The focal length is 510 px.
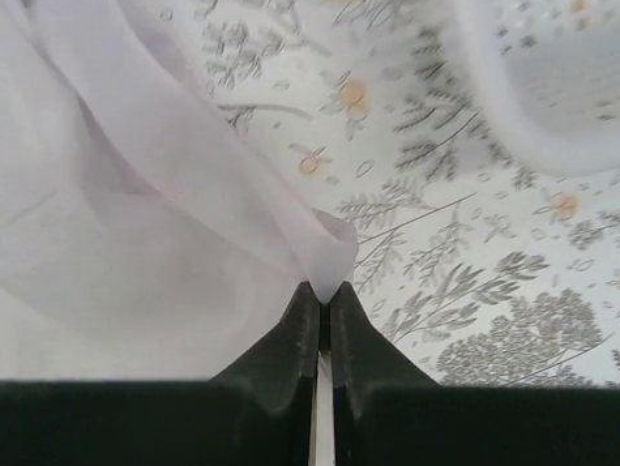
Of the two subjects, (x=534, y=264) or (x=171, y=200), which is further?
(x=534, y=264)

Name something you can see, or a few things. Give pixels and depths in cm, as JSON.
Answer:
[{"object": "thin white shirt", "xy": [110, 172], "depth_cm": 24.4}]

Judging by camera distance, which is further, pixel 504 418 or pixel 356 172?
pixel 356 172

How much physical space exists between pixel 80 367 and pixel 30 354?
0.024m

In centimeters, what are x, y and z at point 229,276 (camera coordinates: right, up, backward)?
(-4.0, -2.2, -26.0)

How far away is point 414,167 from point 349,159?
3.6 cm

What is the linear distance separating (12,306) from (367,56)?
0.701ft

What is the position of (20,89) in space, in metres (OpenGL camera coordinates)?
(-0.129, 0.064, -0.231)

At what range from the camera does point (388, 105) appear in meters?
0.265

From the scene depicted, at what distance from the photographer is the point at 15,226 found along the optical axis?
0.792 feet

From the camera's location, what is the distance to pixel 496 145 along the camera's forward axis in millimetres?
278

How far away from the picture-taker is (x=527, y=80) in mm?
275

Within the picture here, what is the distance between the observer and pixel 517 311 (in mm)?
299

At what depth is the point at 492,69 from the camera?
0.164 meters

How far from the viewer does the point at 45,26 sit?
230 mm

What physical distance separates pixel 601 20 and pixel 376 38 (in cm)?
12.8

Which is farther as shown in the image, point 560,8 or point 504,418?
point 560,8

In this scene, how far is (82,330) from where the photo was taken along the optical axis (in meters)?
0.260
